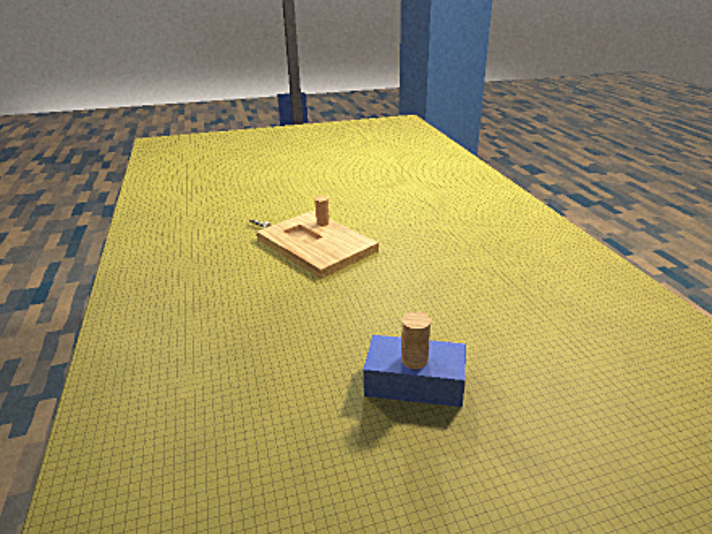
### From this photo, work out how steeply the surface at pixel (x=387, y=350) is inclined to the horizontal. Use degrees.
0°.

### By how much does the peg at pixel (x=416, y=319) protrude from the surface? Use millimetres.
49 mm.

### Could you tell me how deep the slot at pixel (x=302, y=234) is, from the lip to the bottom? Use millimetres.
9 mm.

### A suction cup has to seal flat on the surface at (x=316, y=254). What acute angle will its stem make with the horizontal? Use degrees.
89°.

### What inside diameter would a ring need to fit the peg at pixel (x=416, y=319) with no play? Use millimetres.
27 mm.

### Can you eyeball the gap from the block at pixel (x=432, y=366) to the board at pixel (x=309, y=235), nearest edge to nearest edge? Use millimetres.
180 mm.

